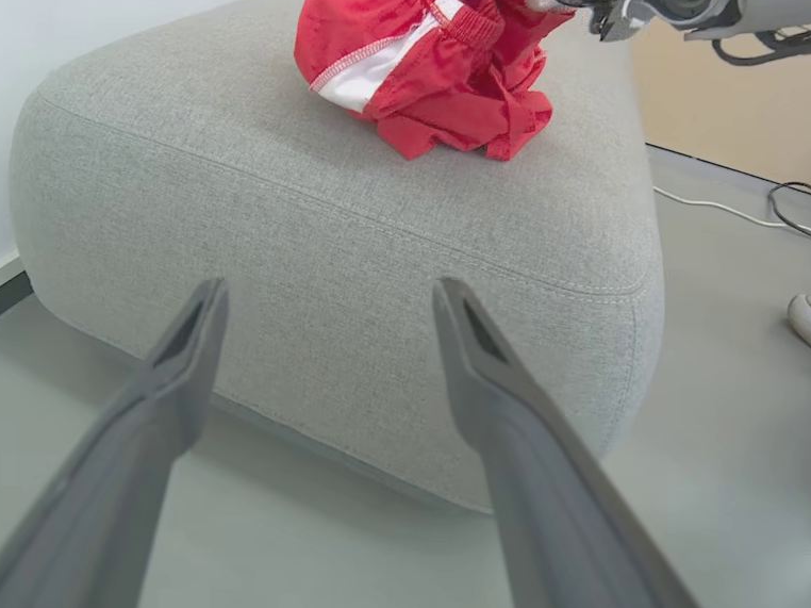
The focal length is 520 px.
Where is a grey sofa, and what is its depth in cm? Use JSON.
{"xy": [337, 222], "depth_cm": 35.3}
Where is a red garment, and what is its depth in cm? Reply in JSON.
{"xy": [428, 51], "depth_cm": 32.2}
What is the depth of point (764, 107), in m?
1.134
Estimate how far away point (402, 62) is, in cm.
32.1
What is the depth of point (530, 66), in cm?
38.6
